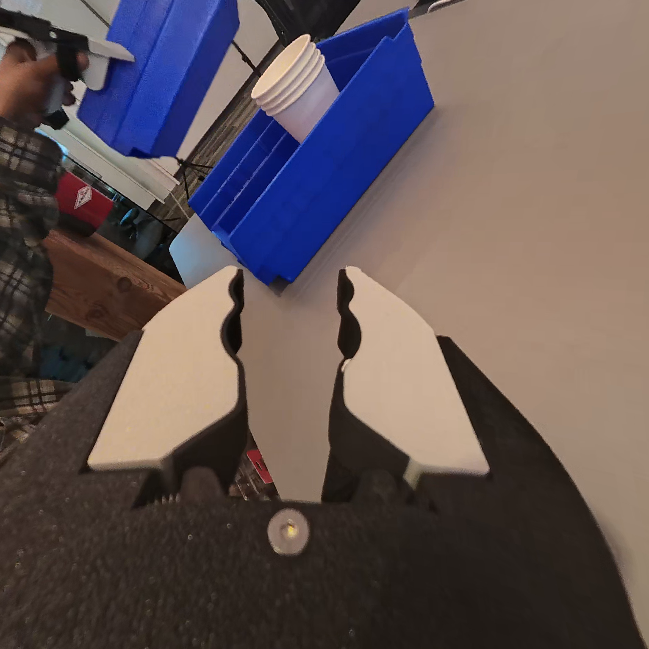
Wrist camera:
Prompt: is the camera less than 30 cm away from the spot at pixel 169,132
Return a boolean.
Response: false

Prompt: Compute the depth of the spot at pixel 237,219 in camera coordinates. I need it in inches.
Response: 20.1 in

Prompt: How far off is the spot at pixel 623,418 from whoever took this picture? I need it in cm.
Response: 18.5 cm

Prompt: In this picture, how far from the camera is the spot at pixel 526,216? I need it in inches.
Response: 10.2 in

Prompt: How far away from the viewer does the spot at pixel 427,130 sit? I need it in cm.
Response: 37.2 cm

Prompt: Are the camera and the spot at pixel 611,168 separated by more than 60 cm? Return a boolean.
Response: false

